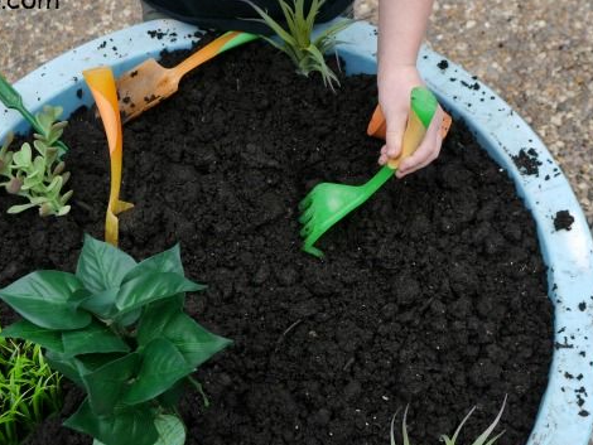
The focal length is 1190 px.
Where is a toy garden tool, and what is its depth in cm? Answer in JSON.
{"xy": [114, 138], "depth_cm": 112.1}
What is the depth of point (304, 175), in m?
1.189
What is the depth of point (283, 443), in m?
1.059
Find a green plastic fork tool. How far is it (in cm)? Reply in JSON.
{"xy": [353, 197], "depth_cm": 111.7}
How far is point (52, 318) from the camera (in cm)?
89.0
